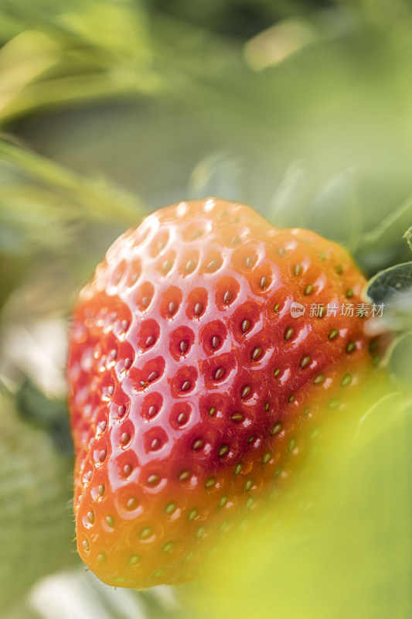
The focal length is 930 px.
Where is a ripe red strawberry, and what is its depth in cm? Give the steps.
Pixel: (201, 378)
Edges: (105, 579), (269, 227)
Span in the image = sqrt((269 - 105)**2 + (579 - 227)**2) = 388 px
Real span ~ 4.1 cm
Depth = focal length * real span / span in the image = 930 * 4.1 / 388 = 9.8 cm
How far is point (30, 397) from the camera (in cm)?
13.1
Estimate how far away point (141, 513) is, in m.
0.09
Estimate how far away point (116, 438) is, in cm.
9.7
